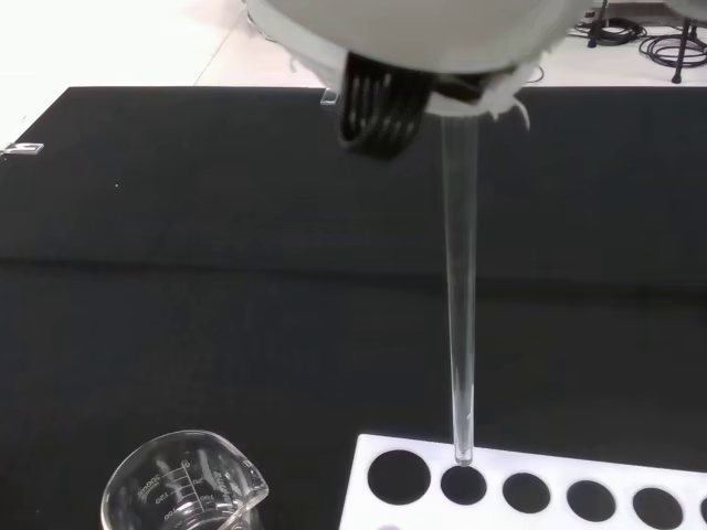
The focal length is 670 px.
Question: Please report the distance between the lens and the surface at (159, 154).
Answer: Approximately 0.736 meters.

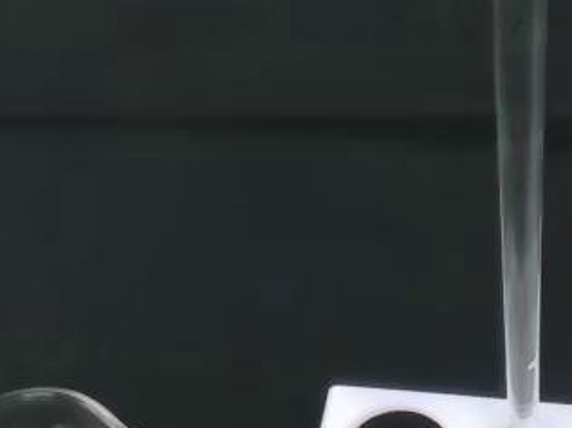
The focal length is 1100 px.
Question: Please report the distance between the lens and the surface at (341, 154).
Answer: Approximately 0.524 meters.

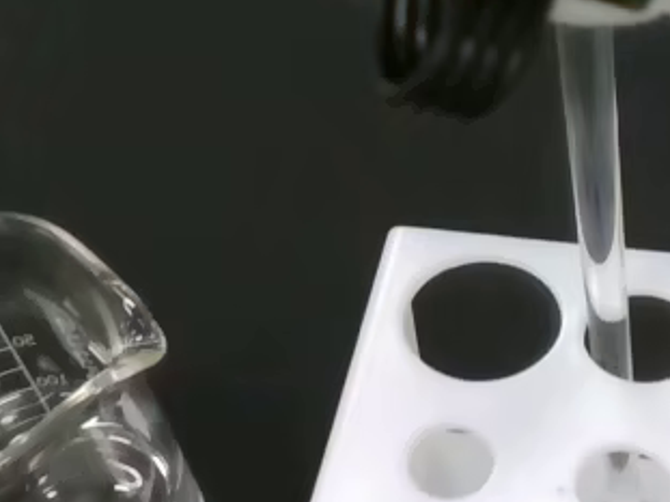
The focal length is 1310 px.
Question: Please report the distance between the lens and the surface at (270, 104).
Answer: Approximately 0.429 meters.

